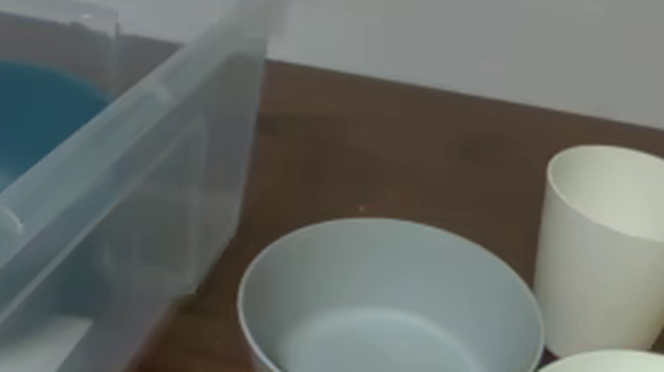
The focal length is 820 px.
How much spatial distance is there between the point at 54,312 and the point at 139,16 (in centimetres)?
20.1

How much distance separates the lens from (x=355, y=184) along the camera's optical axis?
1.598 feet

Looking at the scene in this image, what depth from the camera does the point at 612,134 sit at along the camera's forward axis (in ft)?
1.92

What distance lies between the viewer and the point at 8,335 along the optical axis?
0.23 m

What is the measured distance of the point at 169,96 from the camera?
0.865 ft

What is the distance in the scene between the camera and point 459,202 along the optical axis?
0.48m

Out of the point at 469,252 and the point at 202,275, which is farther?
the point at 202,275

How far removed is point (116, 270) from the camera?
0.942 feet

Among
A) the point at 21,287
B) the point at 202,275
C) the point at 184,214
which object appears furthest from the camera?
the point at 202,275

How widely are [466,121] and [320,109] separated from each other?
0.10 m

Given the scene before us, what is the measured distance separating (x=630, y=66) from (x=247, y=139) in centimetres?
32.4

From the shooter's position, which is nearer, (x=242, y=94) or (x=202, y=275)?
(x=242, y=94)

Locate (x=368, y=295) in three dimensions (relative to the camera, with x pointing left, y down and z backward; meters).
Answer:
(-0.018, 0.051, -0.378)

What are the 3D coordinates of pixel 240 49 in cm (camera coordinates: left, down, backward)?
(3.5, -5.3, -32.2)

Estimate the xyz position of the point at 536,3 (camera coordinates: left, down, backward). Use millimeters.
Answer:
(-146, -130, -570)

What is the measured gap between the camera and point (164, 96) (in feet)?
0.86

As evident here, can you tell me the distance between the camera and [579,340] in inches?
13.85

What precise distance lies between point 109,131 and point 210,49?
7.0 cm

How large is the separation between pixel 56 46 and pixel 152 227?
0.16 metres

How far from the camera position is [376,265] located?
0.37m

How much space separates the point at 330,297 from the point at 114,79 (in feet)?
0.52

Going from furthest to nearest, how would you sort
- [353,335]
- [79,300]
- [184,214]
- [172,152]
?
1. [353,335]
2. [184,214]
3. [172,152]
4. [79,300]
